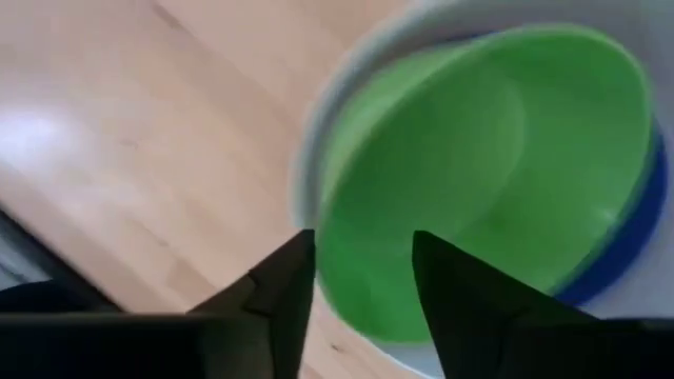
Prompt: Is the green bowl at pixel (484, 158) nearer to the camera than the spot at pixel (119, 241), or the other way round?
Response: The green bowl at pixel (484, 158).

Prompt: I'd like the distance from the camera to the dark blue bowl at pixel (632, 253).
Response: Approx. 6.3 inches.

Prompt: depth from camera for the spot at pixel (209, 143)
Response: Approx. 8.2 inches.

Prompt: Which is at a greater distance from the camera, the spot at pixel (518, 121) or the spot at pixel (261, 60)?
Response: The spot at pixel (261, 60).

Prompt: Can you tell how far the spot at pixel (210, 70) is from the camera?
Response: Approx. 7.6 inches.

